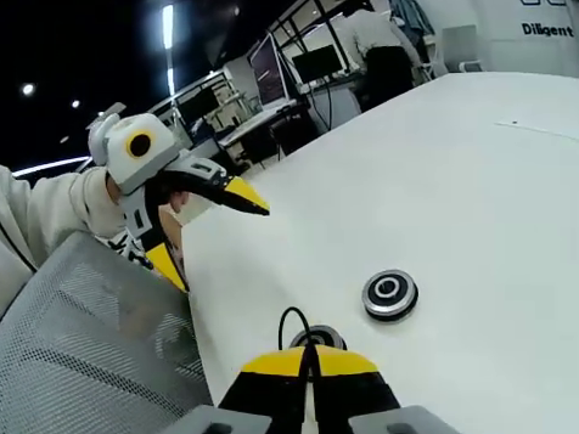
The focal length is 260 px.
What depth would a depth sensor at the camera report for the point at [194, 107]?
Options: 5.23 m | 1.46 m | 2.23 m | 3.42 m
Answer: 3.42 m
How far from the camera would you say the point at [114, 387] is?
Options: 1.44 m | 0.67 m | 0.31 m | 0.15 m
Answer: 0.15 m
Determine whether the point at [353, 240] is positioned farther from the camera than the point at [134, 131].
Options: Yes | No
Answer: Yes
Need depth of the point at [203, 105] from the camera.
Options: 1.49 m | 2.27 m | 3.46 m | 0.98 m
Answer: 3.46 m
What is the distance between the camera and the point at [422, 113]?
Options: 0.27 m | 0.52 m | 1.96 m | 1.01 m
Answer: 0.52 m
